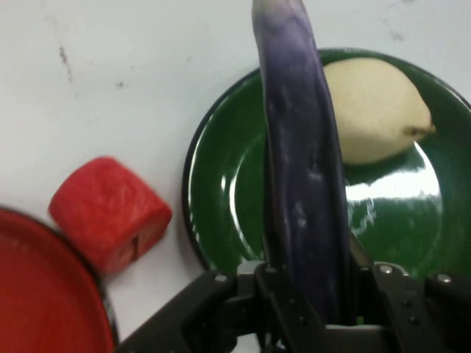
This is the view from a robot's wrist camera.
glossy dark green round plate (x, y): 220,192
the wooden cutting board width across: Not in this picture
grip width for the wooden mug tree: No wooden mug tree in view
